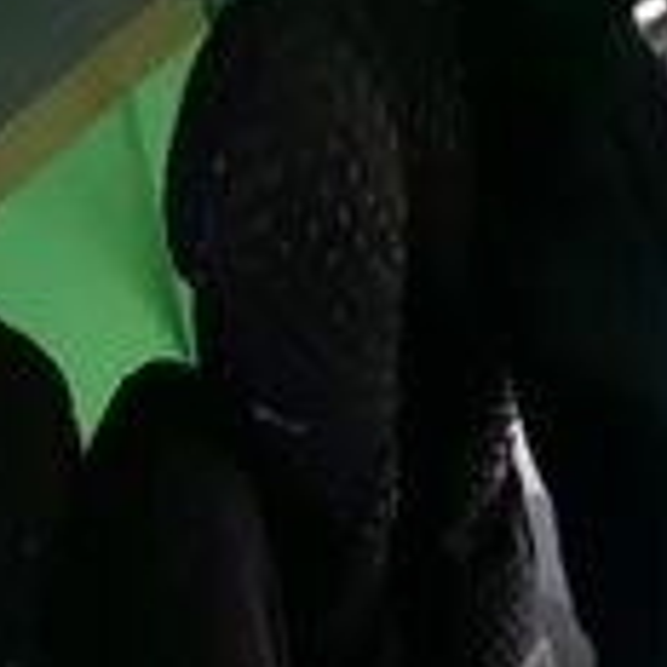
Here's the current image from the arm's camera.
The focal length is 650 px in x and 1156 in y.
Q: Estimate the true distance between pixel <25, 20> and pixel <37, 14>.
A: 0.6 centimetres.
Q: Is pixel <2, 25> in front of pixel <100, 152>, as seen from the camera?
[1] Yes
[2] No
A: 1
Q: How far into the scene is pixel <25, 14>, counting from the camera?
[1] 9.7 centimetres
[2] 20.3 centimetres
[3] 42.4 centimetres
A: 2
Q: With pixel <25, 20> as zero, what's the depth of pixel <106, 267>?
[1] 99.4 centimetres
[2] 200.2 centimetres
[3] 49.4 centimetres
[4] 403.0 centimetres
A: 1
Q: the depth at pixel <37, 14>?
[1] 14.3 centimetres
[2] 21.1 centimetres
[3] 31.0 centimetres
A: 2
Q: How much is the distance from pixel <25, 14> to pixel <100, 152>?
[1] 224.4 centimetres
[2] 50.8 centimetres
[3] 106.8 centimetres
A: 3
